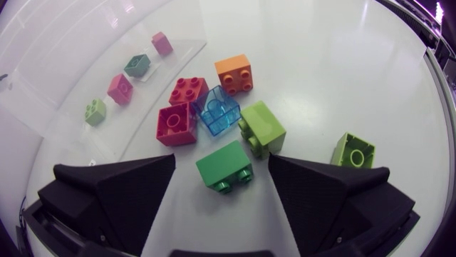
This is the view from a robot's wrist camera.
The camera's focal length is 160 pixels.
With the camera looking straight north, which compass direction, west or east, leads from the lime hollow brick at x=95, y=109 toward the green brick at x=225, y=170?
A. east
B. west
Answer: A.
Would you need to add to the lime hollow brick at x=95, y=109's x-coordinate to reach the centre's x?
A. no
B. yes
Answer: B.
